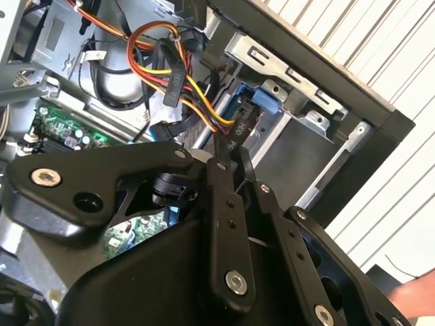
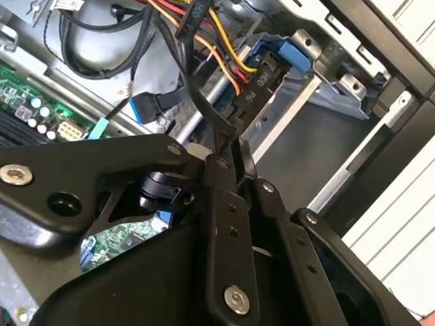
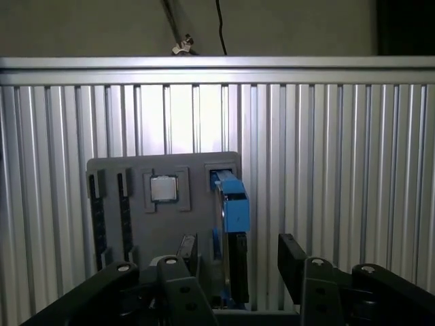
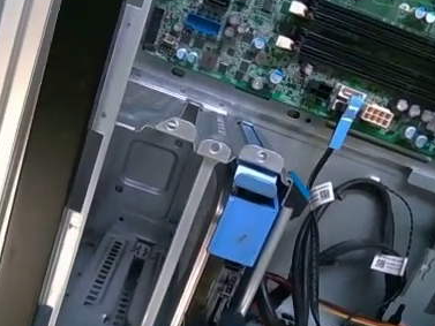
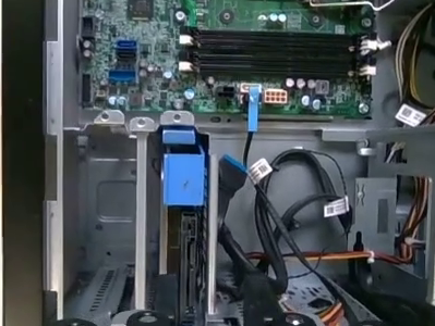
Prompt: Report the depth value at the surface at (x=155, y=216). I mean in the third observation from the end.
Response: 366 mm

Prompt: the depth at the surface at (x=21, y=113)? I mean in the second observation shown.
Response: 277 mm

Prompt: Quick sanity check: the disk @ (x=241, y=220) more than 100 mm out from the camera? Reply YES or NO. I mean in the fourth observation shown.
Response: YES

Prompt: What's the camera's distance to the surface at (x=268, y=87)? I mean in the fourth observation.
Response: 318 mm

